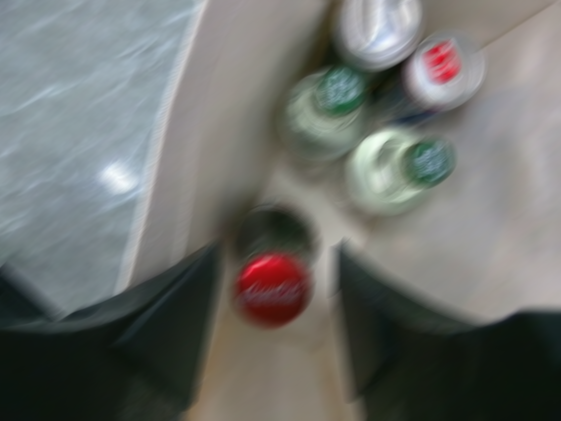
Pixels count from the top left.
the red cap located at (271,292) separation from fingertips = 3.0 cm
